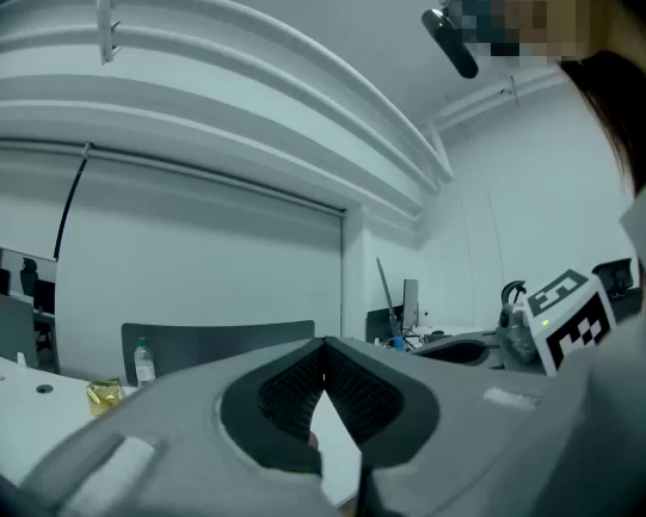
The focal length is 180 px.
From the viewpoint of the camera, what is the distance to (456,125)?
1.701m

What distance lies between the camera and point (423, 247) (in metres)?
1.956

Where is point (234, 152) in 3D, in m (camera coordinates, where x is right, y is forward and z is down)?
(-0.467, 0.806, -0.552)

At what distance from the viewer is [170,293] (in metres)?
0.744

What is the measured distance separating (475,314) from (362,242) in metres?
1.455

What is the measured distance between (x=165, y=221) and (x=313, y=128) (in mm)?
1038

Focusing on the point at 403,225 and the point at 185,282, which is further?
the point at 403,225

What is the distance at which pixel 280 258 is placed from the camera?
113.1cm

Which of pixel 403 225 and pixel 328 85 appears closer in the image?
pixel 328 85

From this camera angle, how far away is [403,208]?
186.3 cm

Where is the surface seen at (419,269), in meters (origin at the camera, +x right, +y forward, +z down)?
(1.123, 1.940, 0.132)

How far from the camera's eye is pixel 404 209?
1891mm

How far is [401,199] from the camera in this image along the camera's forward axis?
171.2cm

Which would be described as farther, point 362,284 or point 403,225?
point 403,225

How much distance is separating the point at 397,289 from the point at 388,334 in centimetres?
45.6

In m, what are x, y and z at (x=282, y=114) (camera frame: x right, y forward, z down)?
(-0.249, 0.884, -0.859)

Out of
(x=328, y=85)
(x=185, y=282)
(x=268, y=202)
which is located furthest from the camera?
(x=328, y=85)

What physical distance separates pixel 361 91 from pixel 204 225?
1062 millimetres

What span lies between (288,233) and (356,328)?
0.832 meters

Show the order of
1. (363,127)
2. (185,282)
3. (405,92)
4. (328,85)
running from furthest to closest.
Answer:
(405,92) → (328,85) → (363,127) → (185,282)

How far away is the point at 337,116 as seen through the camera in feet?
2.653

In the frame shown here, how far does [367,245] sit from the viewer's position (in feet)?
4.372

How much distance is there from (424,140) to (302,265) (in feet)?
3.913
